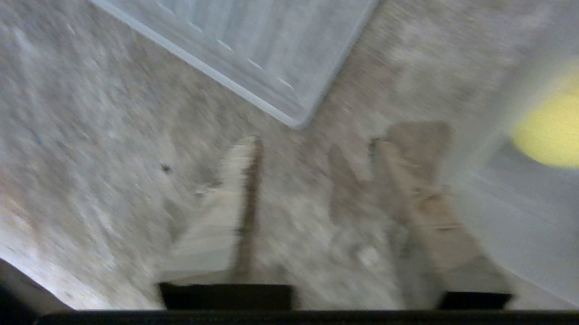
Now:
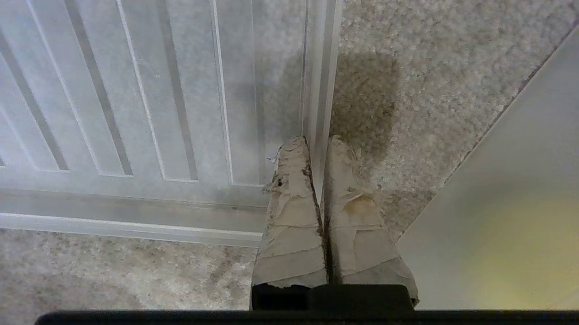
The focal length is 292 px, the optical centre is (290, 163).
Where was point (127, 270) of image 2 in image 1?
[306, 195]
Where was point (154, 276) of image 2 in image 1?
[320, 200]
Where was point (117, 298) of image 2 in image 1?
[293, 216]
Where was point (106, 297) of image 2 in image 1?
[286, 215]
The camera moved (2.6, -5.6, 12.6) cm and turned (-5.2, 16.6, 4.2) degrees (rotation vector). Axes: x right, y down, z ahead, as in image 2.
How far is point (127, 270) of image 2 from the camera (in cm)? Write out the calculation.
Same point in image 1: (306, 195)
Lens distortion: small
Corrected for the turn = (306, 195) rotated by (5.2, -16.6, -4.2) degrees = (222, 171)
Parallax in y = 171 - 270 = -99 px
Pixels from centre = 171 - 163 = 8 px
Depth = (focal length · move down - pixels from centre · move ahead) / parallax = (292 · (-5.6) - 8 · 12.6) / (-99) = (-1635.2 - 100.8) / (-99) = -1736 / (-99) = 17.5 cm
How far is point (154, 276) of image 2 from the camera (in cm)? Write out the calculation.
Same point in image 1: (320, 200)
Lens distortion: small
Corrected for the turn = (320, 200) rotated by (5.2, -16.6, -4.2) degrees = (236, 174)
Parallax in y = 174 - 276 = -102 px
Pixels from centre = 174 - 163 = 11 px
Depth = (focal length · move down - pixels from centre · move ahead) / parallax = (292 · (-5.6) - 11 · 12.6) / (-102) = (-1635.2 - 138.6) / (-102) = -1773.8 / (-102) = 17.4 cm
